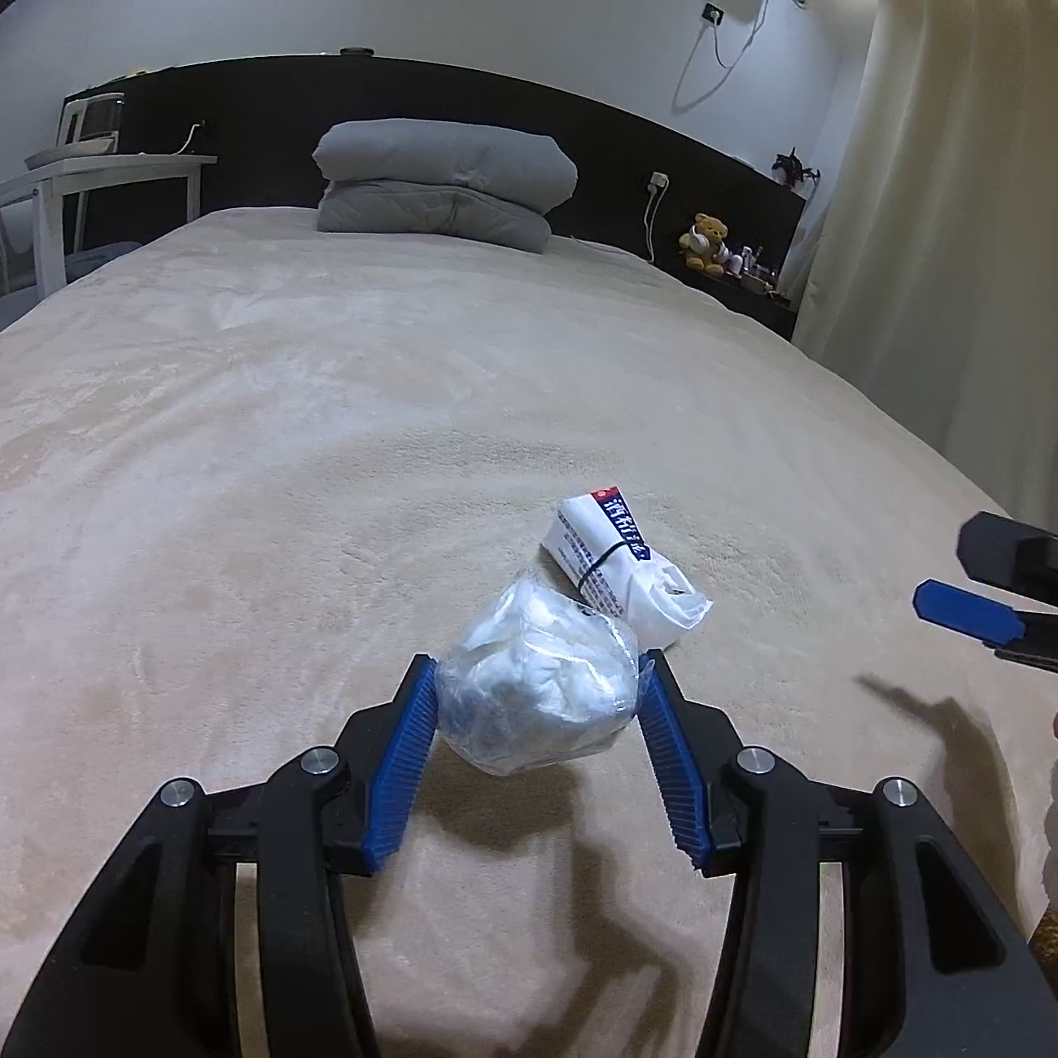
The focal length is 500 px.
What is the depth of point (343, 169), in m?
0.913
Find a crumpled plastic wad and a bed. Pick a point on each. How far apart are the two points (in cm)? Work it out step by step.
Crumpled plastic wad: at (534, 688), depth ~ 9.1 cm
Bed: at (212, 487), depth ~ 19.9 cm
Difference across the image ~ 16.2 cm
Depth difference = 19.9 - 9.1 = 10.8 cm
Straight-line distance = sqrt(difference across the image**2 + depth difference**2) = sqrt(16.2**2 + 10.8**2) = 19.5 cm
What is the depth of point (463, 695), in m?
0.097
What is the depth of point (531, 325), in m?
0.503
